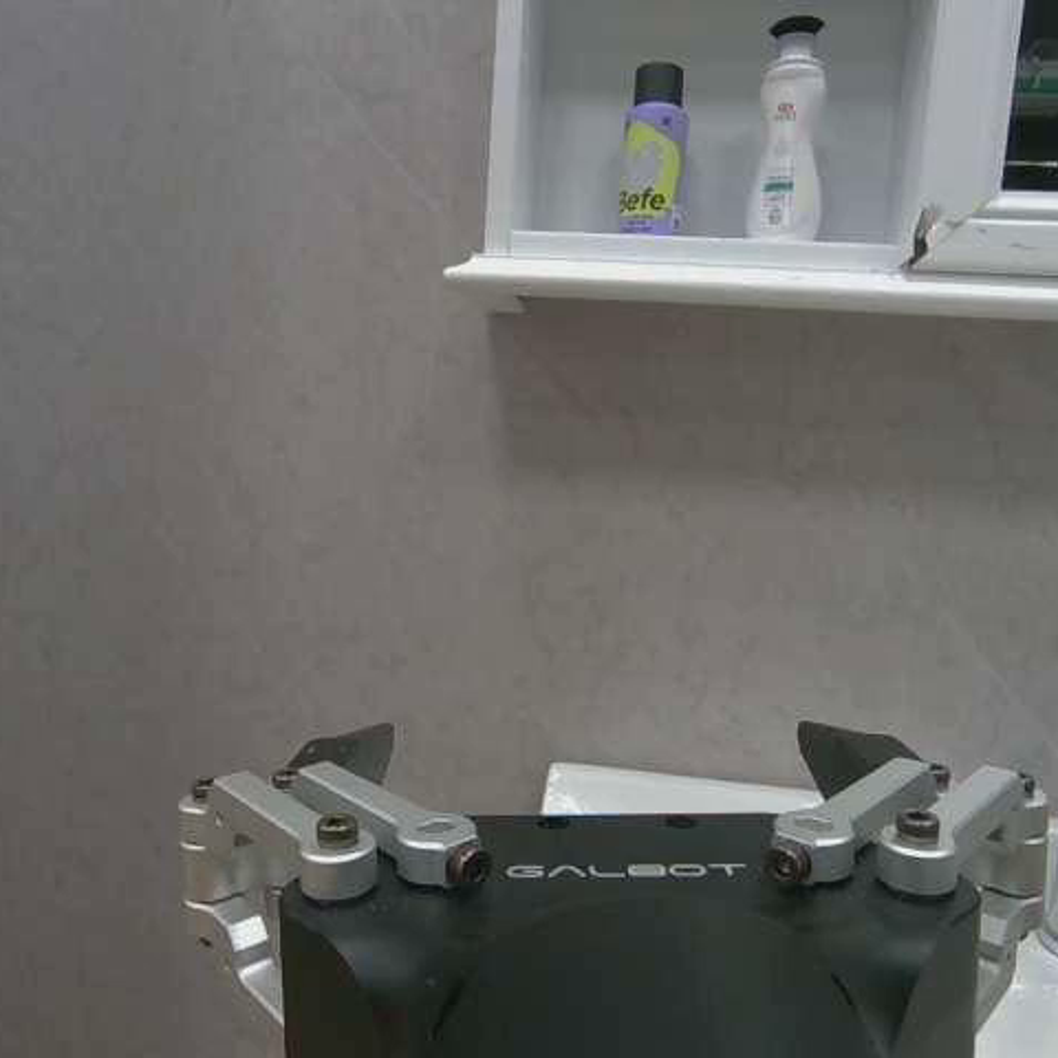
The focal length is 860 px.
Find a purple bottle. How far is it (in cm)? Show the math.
Position in the image: (653, 148)
Endpoints: (649, 232), (661, 63)
Span in the image = sqrt((661 - 649)**2 + (232 - 63)**2) = 169 px
True span ~ 10.9 cm
Depth = focal length * true span / span in the image = 860 * 10.9 / 169 = 55.5 cm
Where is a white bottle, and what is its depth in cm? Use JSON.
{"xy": [785, 197], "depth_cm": 54.9}
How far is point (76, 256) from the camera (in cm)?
69.9
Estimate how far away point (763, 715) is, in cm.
67.1
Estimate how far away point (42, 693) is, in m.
0.75
